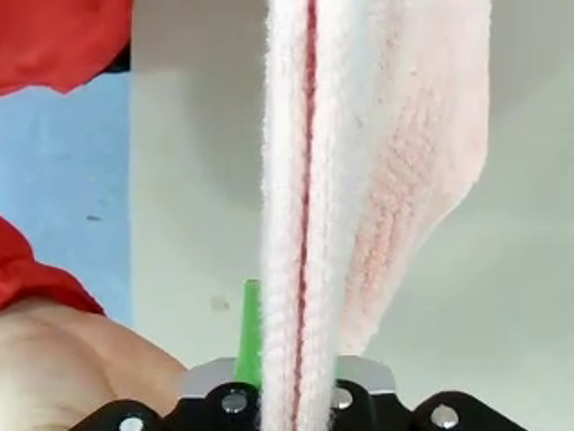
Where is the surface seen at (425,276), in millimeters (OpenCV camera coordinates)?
(120, 55, 561)

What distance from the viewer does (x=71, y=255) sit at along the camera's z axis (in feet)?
6.219

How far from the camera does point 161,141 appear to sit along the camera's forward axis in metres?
0.609

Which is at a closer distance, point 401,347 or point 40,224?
point 401,347

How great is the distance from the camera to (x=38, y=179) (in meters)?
1.846

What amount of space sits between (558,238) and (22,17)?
0.474 m

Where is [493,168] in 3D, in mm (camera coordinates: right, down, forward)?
(167, -36, 510)

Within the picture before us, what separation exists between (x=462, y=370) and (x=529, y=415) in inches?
3.19

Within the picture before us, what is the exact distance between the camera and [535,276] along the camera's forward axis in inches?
20.75

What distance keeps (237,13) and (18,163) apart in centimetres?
152.3

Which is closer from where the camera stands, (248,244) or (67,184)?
(248,244)

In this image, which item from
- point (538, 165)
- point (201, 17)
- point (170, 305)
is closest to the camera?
point (538, 165)

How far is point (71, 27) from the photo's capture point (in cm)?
54.1

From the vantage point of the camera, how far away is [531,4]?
0.459 meters

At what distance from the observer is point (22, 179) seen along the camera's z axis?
6.141 ft

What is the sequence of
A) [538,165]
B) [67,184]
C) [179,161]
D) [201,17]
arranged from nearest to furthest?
[538,165]
[201,17]
[179,161]
[67,184]

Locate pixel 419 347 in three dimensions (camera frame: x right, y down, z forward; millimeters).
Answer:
(120, 122, 585)

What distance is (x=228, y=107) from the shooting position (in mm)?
573

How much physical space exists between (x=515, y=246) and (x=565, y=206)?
0.178 feet

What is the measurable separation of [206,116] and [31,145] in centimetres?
141.0

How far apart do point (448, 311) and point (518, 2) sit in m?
0.269

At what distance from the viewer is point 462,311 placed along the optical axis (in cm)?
55.9
